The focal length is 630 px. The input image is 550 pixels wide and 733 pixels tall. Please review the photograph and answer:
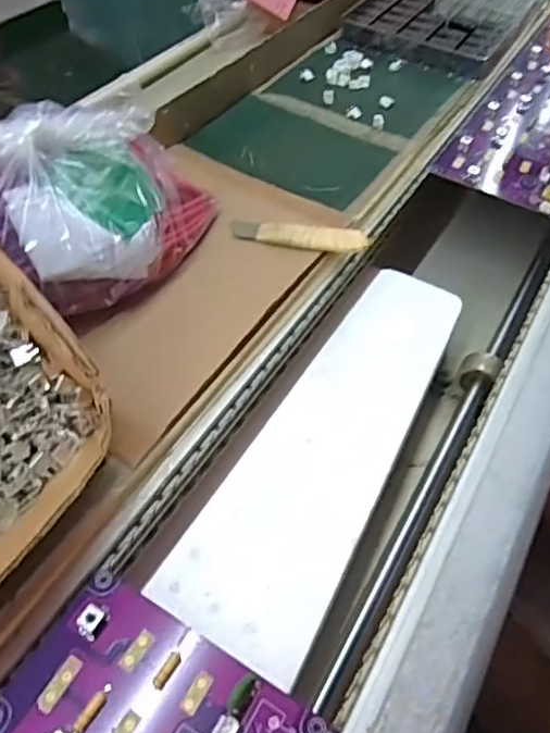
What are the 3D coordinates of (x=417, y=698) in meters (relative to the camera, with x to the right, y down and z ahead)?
(0.067, 0.155, 0.303)

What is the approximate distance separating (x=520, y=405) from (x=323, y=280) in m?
0.171

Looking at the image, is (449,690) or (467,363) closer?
(449,690)

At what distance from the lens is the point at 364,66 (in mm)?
697

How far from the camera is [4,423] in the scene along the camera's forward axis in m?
0.331

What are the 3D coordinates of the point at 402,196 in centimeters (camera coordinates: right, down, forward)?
(11.8, -15.8, 57.2)

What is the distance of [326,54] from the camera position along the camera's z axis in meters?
0.701

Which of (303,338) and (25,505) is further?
(303,338)

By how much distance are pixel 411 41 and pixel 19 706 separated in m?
0.738

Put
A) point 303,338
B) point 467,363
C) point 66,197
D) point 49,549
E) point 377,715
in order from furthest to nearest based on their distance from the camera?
point 467,363 > point 303,338 > point 66,197 > point 49,549 > point 377,715

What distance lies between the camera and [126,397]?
0.401 metres

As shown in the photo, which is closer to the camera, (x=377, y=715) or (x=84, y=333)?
(x=377, y=715)

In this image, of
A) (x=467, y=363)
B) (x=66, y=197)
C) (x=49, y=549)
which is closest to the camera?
(x=49, y=549)

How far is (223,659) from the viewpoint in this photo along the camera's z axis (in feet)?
1.064

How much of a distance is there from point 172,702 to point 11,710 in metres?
0.074

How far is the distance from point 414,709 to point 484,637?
0.051 metres

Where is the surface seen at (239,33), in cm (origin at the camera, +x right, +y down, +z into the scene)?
(-5.8, -54.7, 100.7)

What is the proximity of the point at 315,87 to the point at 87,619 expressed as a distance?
0.564 m

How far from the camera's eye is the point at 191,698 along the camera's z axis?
0.311 m

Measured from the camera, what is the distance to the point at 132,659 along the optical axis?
320mm

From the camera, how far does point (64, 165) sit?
40.6cm

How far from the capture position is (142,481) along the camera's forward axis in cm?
37.1

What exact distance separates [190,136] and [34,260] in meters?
0.255
